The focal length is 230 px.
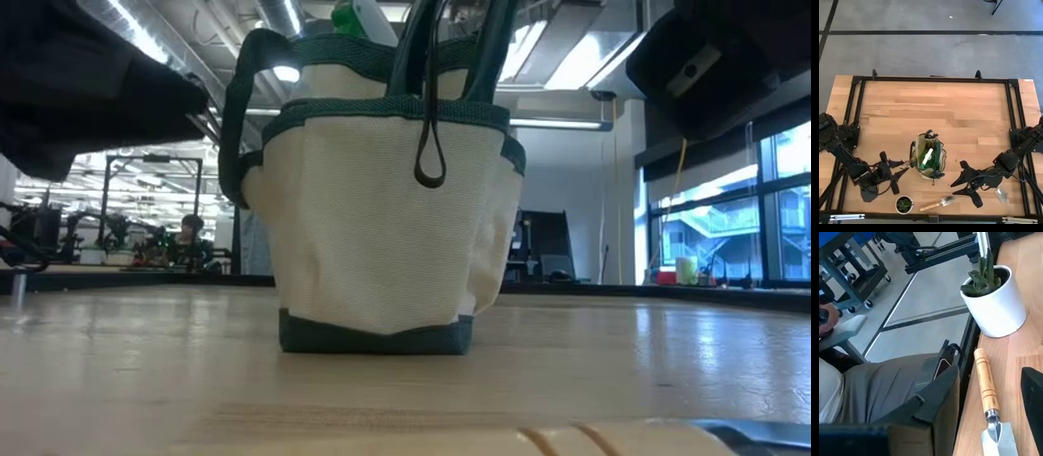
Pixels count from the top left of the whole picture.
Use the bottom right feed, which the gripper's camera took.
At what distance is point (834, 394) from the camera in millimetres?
685

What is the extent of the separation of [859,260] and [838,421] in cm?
328.8

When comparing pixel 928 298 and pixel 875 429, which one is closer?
pixel 875 429

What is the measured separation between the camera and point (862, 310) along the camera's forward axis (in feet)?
10.253

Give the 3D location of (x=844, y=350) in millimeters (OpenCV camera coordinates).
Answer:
(-338, 24, 993)

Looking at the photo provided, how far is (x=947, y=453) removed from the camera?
8.4 centimetres

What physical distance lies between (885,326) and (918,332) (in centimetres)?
54.6

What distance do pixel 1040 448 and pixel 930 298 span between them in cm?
239.7

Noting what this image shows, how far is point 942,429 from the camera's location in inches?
2.89

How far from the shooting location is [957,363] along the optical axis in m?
0.321

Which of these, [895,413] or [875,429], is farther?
[895,413]

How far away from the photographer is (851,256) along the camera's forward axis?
340.3cm

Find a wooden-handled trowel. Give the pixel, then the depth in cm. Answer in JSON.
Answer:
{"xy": [990, 403], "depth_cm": 23.7}

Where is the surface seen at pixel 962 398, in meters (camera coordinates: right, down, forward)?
(0.040, 0.066, 0.279)

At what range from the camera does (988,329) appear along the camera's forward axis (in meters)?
0.312

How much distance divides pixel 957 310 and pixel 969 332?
167.2 cm

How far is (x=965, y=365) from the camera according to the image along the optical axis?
0.311m

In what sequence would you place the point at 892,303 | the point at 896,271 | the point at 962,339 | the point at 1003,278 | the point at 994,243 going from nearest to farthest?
the point at 1003,278 → the point at 962,339 → the point at 994,243 → the point at 892,303 → the point at 896,271
